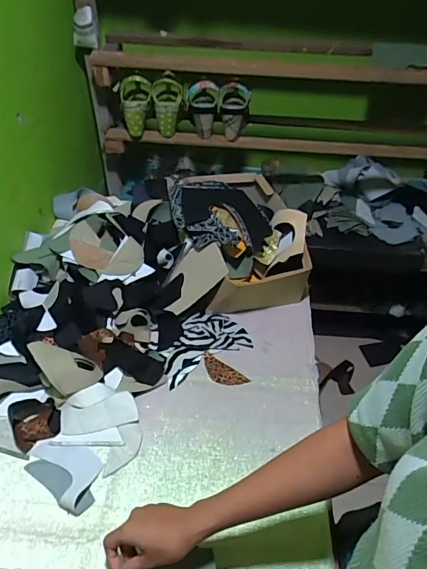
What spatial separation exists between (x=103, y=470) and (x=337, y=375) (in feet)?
3.94

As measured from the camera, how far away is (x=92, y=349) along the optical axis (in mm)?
775

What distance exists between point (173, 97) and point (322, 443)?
1098 millimetres

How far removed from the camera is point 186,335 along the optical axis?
0.83 meters

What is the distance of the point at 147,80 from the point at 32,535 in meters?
1.04

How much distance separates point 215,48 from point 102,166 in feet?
1.59

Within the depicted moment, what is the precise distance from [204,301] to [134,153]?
87.5 cm

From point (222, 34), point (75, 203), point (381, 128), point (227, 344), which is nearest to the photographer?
point (227, 344)

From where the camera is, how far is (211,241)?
0.87m

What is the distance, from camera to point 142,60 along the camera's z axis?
41.61 inches

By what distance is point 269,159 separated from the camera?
1542 millimetres

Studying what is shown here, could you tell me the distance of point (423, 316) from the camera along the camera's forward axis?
1.74 meters

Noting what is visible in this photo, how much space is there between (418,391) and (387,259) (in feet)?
3.35

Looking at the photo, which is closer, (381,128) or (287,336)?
(287,336)

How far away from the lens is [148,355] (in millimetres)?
793

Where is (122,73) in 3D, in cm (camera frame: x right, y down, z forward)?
(-23.1, -53.6, 108.4)

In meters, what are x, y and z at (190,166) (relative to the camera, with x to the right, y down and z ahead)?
(-0.088, -0.445, 1.608)

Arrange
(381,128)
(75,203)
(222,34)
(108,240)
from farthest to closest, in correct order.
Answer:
(381,128) → (222,34) → (75,203) → (108,240)

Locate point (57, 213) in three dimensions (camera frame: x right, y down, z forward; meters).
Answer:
(-0.385, -0.176, 1.051)

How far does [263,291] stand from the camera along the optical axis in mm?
840

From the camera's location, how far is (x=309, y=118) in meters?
1.36

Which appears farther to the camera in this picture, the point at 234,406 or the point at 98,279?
the point at 98,279
